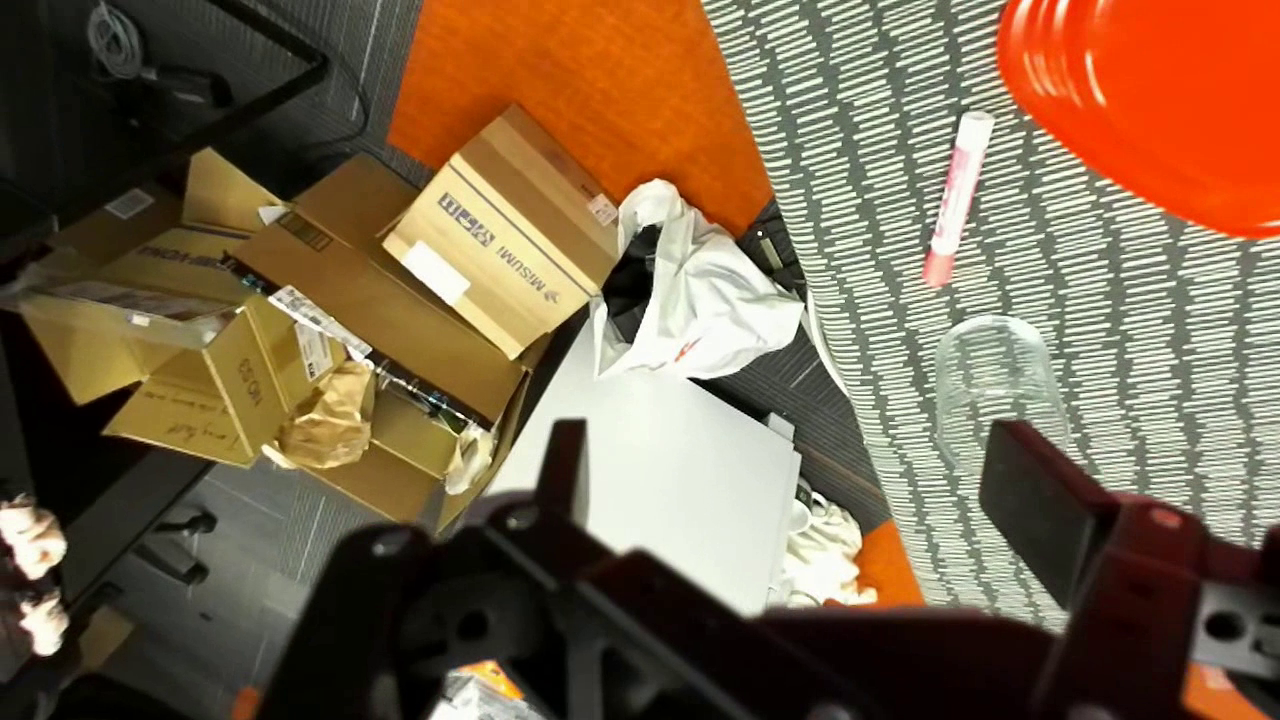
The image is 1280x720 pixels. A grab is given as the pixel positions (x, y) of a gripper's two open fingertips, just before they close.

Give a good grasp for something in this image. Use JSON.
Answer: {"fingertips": [[921, 201], [988, 206]]}

